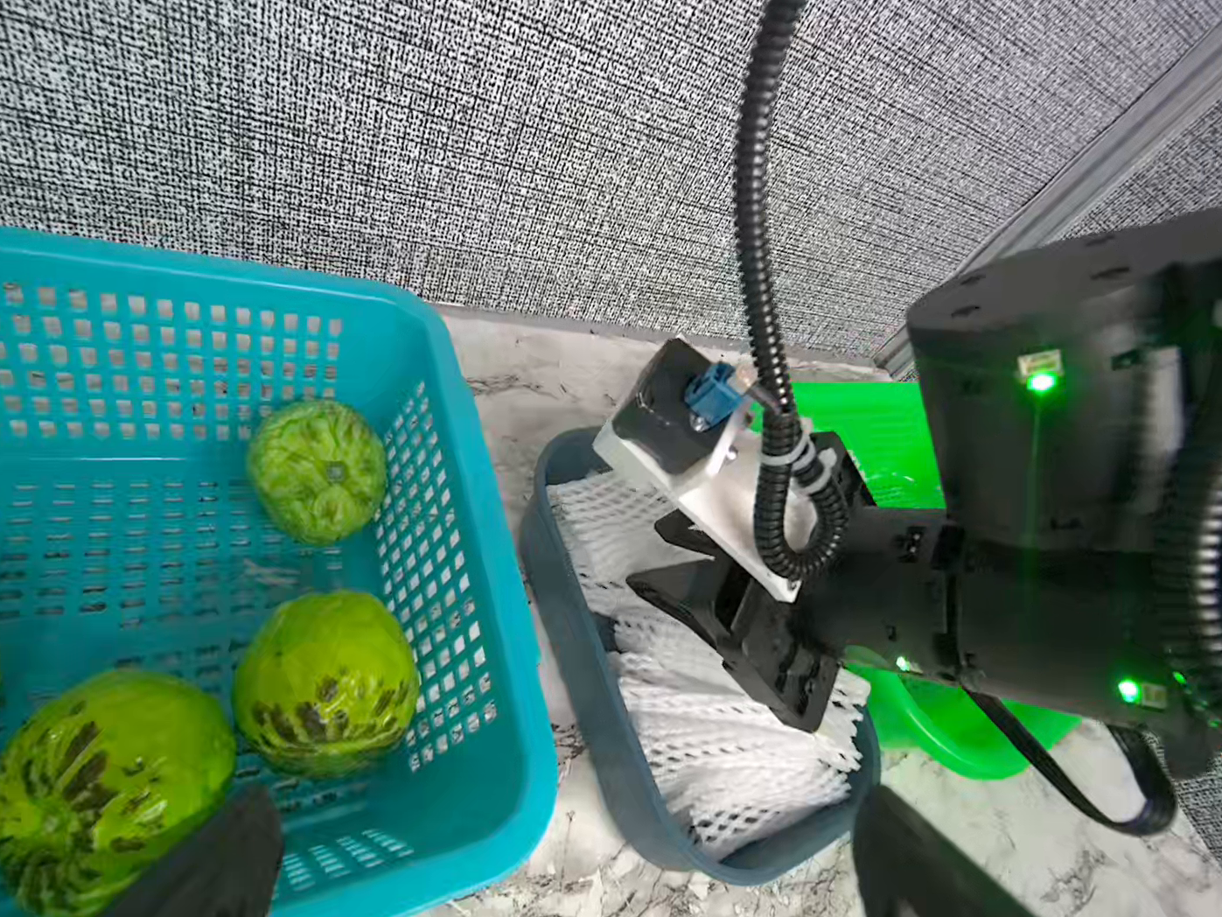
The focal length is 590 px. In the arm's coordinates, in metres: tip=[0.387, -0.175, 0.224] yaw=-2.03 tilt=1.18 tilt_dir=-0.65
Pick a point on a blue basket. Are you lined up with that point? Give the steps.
Blue basket: pixel (24, 388)
Where the gripper would land if lowered vertically: (401, 889)
Gap right in the image ≈ -0.188 m
Gap up in the image ≈ 0.180 m
Image right, in the arm's axes = (cos(yaw), sin(yaw)) = (cos(-2.03), sin(-2.03)) = (-0.443, -0.896)
Image up, in the arm's axes = (-sin(yaw), cos(yaw)) = (0.896, -0.443)
Move = gap right × image right + gap up × image up = -0.188 × (-0.443, -0.896) + 0.180 × (0.896, -0.443) = (0.245, 0.089) m
Goal = tip + move = (0.387, -0.175) + (0.245, 0.089) = (0.632, -0.086) m
Distance to move = √(0.245² + 0.089²) = 0.261 m
Lined up (within 0.02 m)? 0.261 ≥ 0.02, so no
